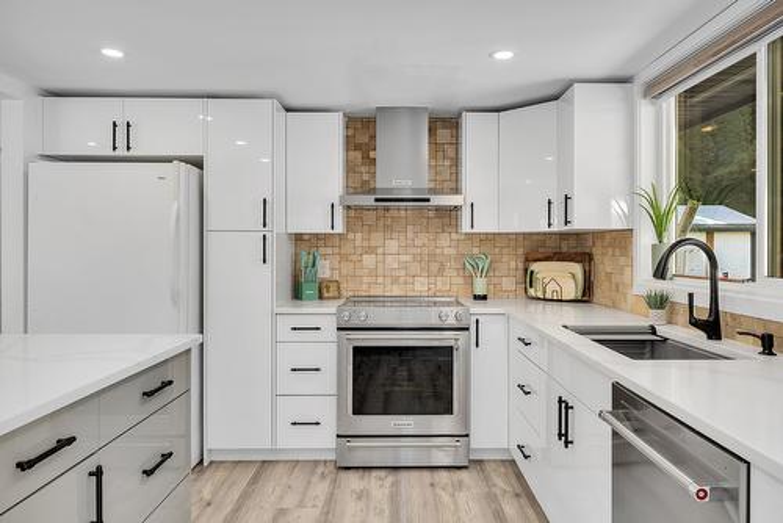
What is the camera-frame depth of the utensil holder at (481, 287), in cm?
381.6
